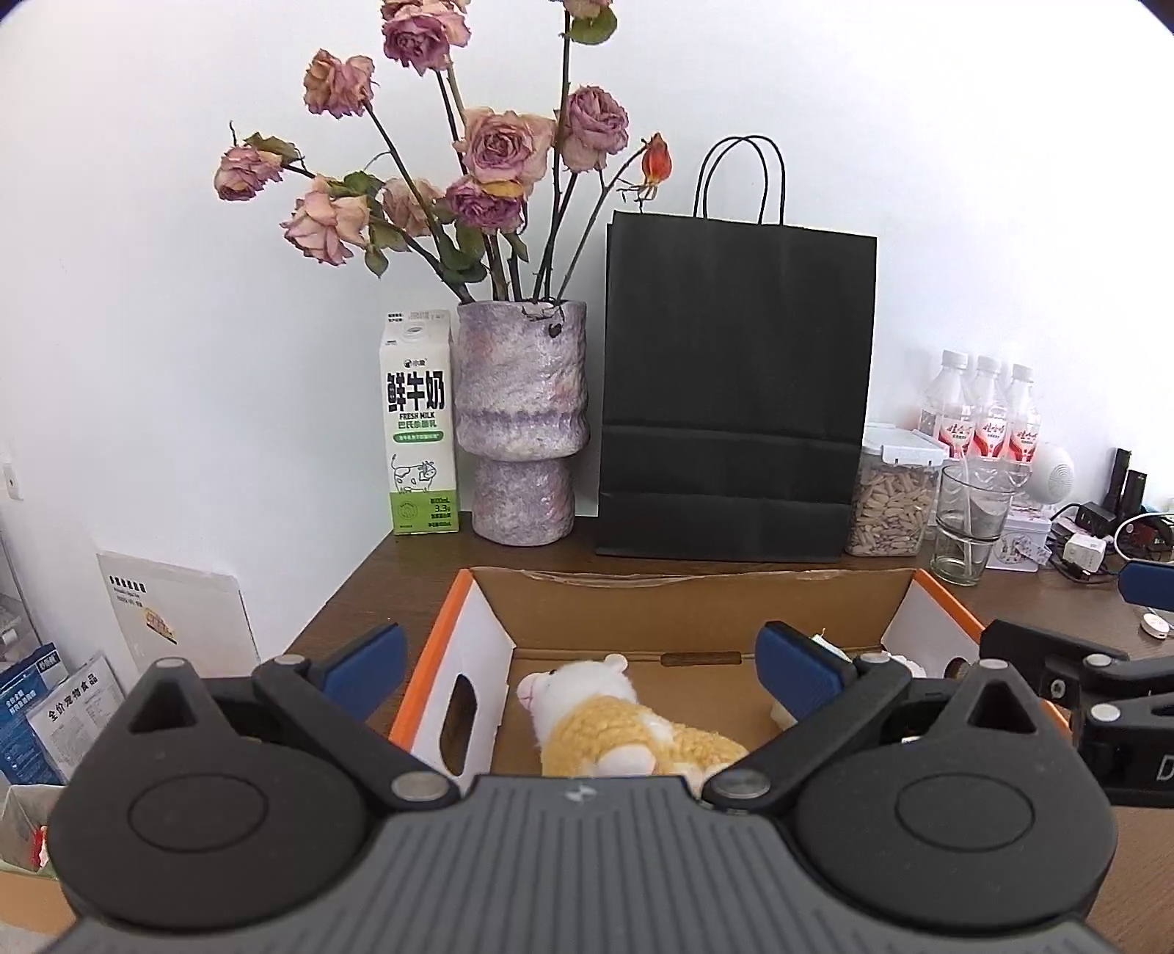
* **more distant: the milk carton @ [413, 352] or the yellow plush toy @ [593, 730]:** The milk carton.
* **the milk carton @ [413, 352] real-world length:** 236 millimeters.
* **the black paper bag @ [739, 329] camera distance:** 481 millimeters.
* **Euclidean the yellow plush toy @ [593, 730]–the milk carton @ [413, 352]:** 422 millimeters.
